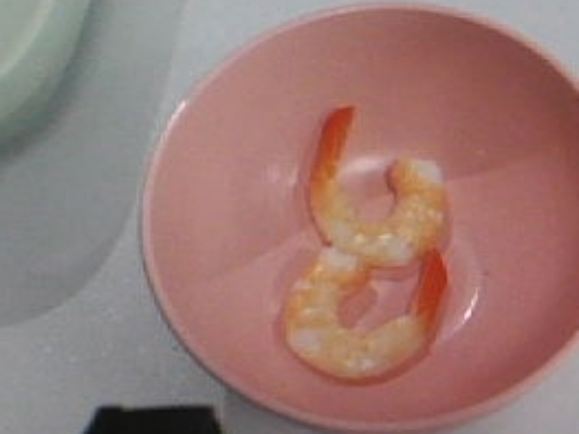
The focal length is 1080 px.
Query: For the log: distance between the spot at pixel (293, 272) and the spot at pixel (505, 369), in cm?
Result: 7.8 centimeters
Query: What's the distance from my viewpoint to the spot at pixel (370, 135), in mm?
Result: 356 millimeters
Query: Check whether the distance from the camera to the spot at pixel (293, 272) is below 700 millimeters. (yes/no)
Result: yes
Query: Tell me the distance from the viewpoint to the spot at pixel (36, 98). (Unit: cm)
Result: 35.6 centimeters
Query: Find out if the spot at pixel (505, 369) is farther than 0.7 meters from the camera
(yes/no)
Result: no
